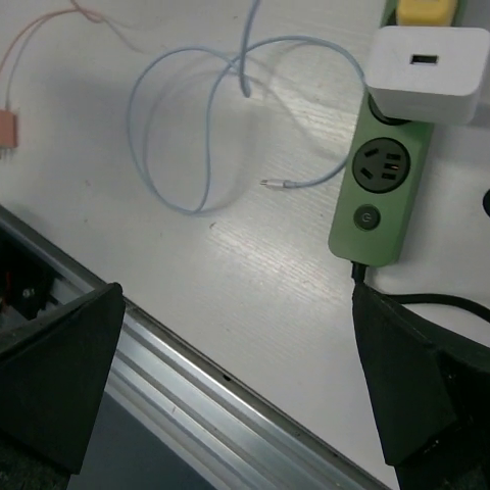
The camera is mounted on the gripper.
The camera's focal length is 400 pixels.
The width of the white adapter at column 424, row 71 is 54 millimeters.
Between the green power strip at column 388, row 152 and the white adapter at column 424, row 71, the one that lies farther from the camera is the green power strip.
